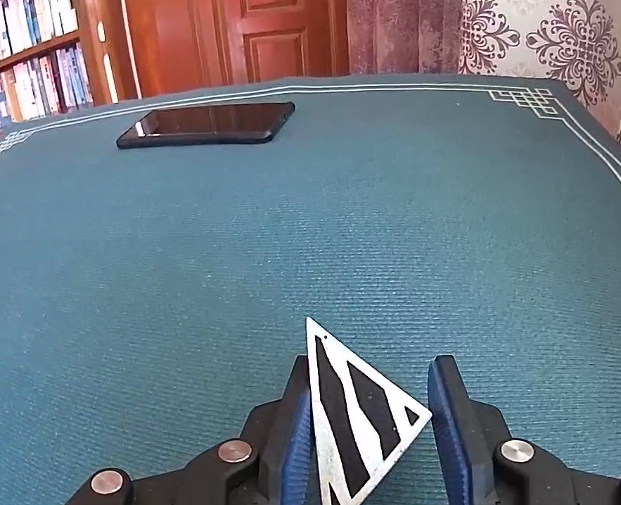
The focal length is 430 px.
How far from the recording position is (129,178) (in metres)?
0.330

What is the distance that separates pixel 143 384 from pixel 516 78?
0.471 m

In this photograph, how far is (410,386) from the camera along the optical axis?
0.154m

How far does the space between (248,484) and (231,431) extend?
0.085 meters

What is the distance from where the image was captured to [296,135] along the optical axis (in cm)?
34.7

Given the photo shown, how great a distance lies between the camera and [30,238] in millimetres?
283

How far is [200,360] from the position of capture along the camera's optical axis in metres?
0.179

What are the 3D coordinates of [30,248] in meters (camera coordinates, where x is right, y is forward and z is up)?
(-0.209, 0.272, 0.004)

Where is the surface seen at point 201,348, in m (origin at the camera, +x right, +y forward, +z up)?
(-0.049, 0.185, -0.042)

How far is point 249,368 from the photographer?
0.567ft

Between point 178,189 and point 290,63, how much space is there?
1079mm

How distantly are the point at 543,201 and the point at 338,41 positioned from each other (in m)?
1.124

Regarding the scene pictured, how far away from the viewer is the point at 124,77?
125.2 centimetres

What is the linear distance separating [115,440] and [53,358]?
0.222ft

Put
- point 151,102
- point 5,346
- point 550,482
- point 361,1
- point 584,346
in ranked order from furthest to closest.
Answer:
point 361,1 → point 151,102 → point 5,346 → point 584,346 → point 550,482

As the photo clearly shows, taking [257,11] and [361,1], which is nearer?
[361,1]

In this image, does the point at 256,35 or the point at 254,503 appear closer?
the point at 254,503

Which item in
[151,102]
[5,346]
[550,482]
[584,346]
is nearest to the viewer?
[550,482]

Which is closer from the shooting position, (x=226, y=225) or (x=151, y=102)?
(x=226, y=225)

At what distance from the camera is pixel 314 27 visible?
1168mm

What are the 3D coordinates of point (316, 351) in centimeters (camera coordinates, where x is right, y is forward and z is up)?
(0.1, 10.7, -2.5)

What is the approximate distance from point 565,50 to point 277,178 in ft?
1.207

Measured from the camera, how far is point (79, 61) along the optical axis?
44.98 inches
